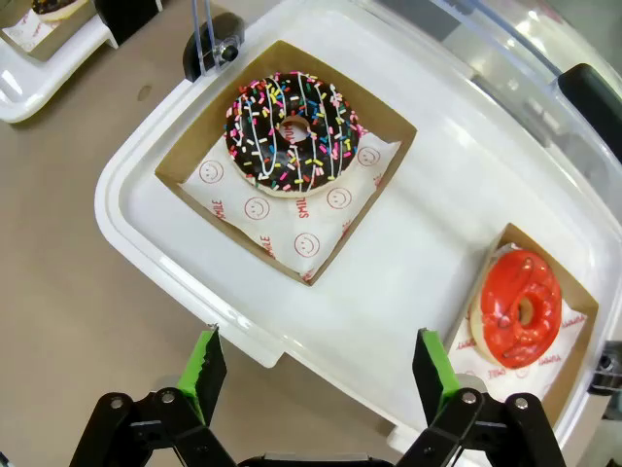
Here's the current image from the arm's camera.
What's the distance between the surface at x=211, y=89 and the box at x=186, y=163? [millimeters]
62
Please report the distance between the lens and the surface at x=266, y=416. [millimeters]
233
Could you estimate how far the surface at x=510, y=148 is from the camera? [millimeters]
292
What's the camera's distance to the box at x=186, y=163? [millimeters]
231
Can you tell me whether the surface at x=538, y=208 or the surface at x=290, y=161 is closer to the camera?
surface at x=290, y=161
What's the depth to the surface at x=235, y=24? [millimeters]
216
